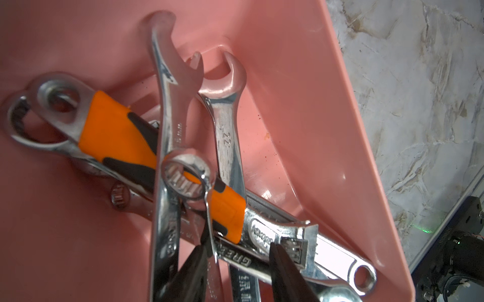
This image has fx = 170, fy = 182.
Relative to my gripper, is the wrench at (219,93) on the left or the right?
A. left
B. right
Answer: A
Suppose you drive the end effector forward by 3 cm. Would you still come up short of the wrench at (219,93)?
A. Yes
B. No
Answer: A
